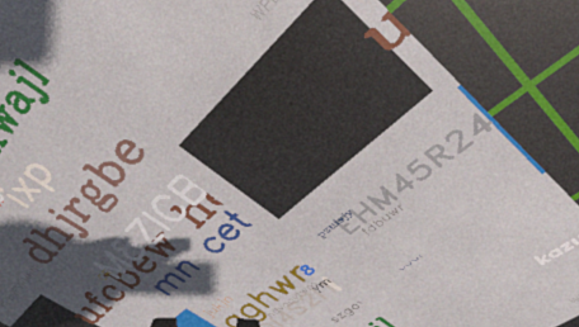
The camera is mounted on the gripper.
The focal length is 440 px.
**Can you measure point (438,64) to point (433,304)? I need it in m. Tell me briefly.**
Approximately 0.107 metres.

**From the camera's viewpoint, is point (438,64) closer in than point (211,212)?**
yes

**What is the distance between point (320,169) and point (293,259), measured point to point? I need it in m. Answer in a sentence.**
My estimate is 0.044 metres.

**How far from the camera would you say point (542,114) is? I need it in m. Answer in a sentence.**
It's 0.149 metres away.

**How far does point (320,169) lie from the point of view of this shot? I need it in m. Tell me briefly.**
Around 0.156 metres.

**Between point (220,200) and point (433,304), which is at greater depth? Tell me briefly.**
Point (433,304), I'd say.

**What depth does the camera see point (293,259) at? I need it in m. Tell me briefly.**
0.178 metres or so.

